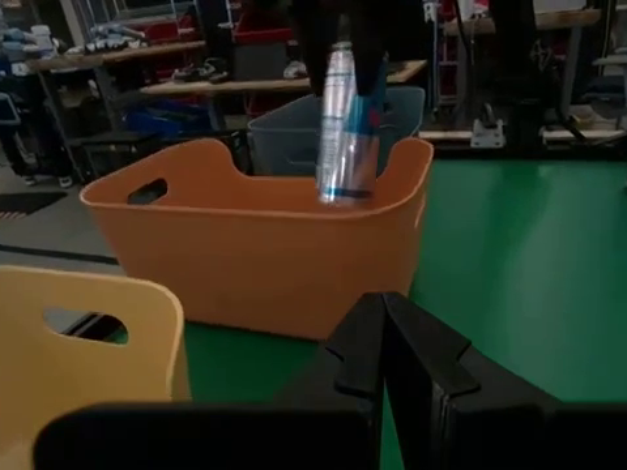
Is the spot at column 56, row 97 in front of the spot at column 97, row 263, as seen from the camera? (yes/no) No.
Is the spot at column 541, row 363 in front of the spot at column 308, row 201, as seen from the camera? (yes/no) Yes.
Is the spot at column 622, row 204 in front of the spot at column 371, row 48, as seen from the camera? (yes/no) No.
